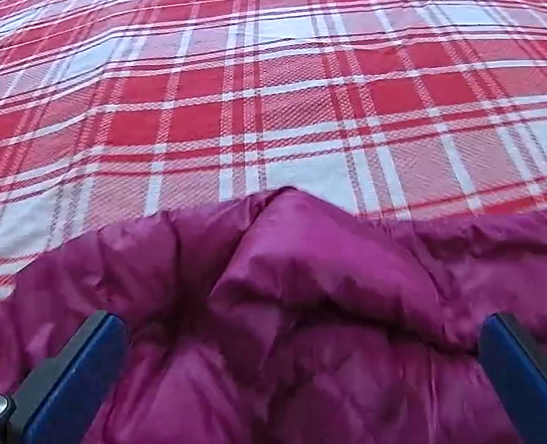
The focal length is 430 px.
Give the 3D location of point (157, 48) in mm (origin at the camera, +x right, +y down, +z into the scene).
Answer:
(-92, -134, 305)

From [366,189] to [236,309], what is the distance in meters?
0.103

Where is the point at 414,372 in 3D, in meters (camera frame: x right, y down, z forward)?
(0.044, 0.049, 0.125)

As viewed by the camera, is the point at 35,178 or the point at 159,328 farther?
the point at 35,178

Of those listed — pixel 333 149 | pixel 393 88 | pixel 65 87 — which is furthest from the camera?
pixel 65 87

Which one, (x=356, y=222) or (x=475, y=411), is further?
(x=356, y=222)

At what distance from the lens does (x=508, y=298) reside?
0.447ft

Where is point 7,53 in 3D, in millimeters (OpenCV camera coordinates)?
(-274, -164, 348)

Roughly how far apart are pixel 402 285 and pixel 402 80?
17.2 centimetres

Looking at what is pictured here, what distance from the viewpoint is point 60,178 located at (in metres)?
0.226

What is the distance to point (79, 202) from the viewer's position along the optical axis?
0.213 meters

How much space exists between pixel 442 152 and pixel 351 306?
125 millimetres

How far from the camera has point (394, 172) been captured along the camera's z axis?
21.1 centimetres

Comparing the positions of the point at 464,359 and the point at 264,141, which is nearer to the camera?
the point at 464,359

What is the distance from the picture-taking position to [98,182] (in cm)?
21.9

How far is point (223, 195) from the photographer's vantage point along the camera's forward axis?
8.30 inches

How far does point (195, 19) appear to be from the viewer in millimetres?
332

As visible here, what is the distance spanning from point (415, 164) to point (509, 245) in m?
0.079

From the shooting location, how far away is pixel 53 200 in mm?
216

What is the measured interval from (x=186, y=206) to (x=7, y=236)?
0.352 ft

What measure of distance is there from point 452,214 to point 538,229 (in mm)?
50

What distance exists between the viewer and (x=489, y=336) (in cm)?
9.5

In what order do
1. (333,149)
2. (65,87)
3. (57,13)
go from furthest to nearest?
(57,13), (65,87), (333,149)
